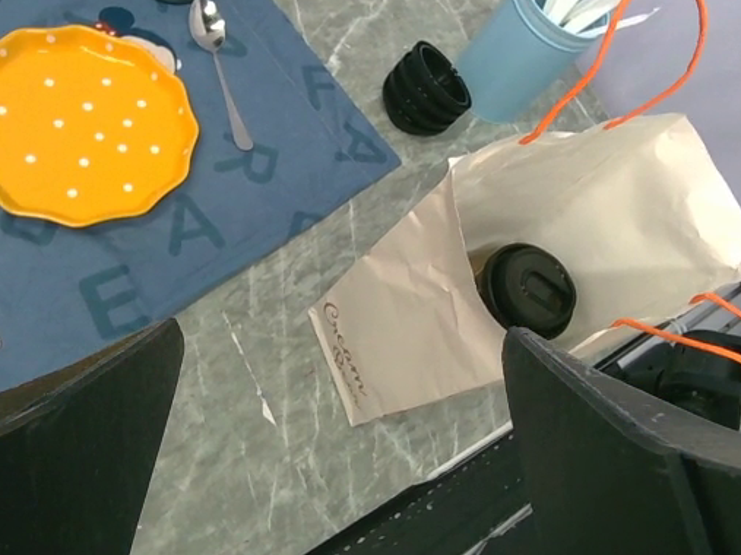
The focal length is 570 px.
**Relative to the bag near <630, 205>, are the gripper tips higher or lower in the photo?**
lower

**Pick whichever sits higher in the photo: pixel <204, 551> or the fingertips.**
the fingertips

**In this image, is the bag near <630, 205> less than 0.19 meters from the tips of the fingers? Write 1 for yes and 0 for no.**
0

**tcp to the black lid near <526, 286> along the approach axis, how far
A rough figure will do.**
0.21 meters

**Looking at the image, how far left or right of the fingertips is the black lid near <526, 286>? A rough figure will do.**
right by 0.14 meters

